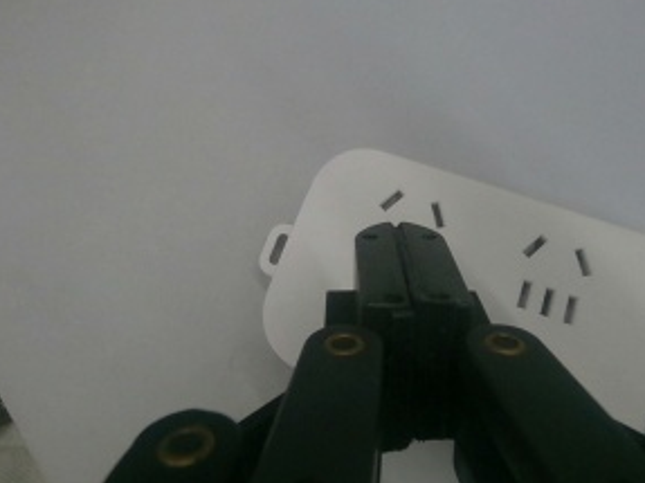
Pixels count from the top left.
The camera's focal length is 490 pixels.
The distance from the camera to the surface at (288, 252) comes out to 13.7 cm.
Going straight from the surface at (19, 409) to the surface at (250, 407) covers 7.4 cm.
The Euclidean distance from the surface at (419, 414) to the surface at (275, 129) measures 13.3 cm.
The real-world distance between the surface at (288, 252) and the surface at (470, 331) is approximately 7.4 cm.
When the surface at (419, 414) and the surface at (250, 407) are compared by camera distance, the farther is the surface at (250, 407).
The range from the camera to the surface at (19, 409) is 15.8 cm.
